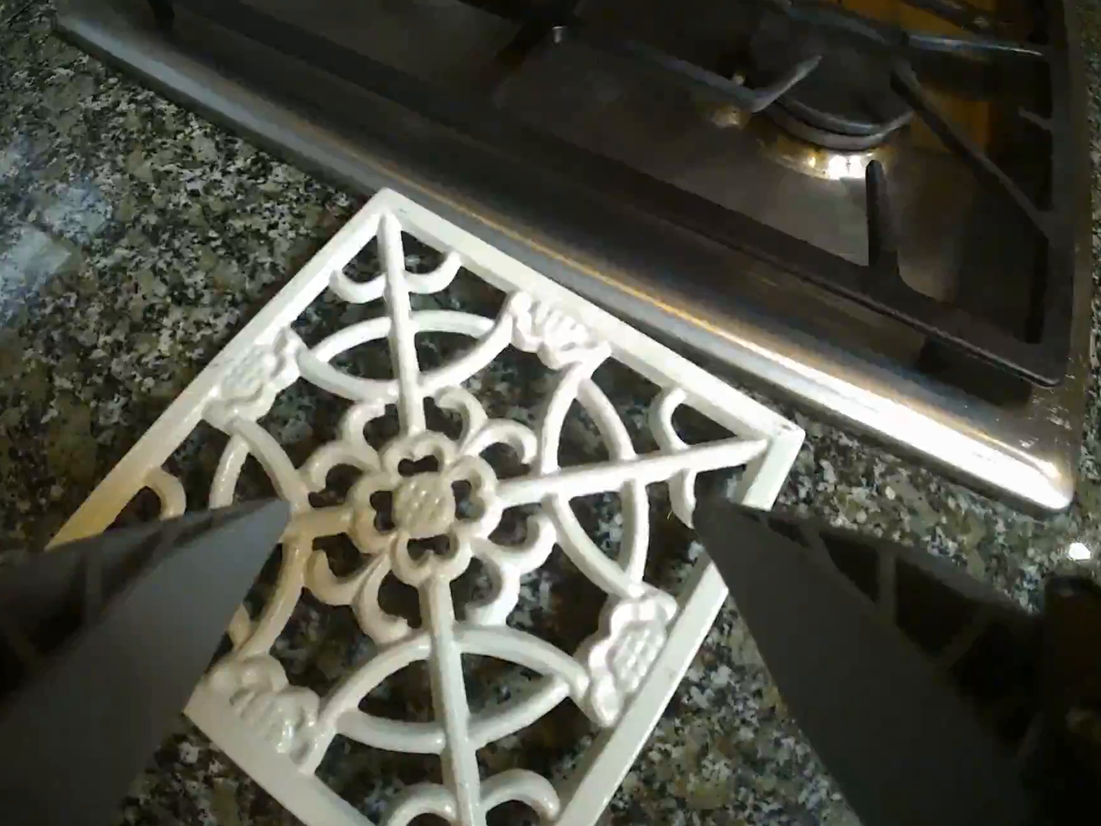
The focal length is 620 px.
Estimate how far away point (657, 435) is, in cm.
19.1
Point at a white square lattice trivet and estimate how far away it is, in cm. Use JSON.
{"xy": [276, 728], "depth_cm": 15.4}
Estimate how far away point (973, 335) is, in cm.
19.0
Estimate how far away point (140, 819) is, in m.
0.155
